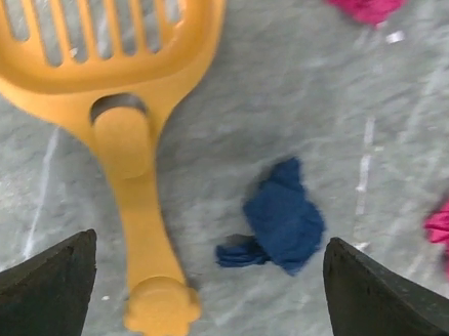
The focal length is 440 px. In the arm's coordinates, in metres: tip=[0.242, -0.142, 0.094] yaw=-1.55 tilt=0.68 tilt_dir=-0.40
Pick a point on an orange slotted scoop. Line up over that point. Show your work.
Orange slotted scoop: pixel (57, 91)
Going straight down, the gripper lands at: (164, 181)
Offset right in the image ≈ -0.046 m
Offset up in the image ≈ 0.047 m
Image right, in the arm's axes = (cos(yaw), sin(yaw)) = (cos(-1.55), sin(-1.55)) = (0.021, -1.000)
Image up, in the arm's axes = (-sin(yaw), cos(yaw)) = (1.000, 0.021)
Move = offset right × image right + offset up × image up = -0.046 × (0.021, -1.000) + 0.047 × (1.000, 0.021) = (0.046, 0.047) m
Target = tip + move = (0.242, -0.142) + (0.046, 0.047) = (0.288, -0.095) m
Length of the move = √(0.046² + 0.047²) = 0.066 m
Lined up to begin with (within 0.02 m)? 0.066 ≥ 0.02, so no
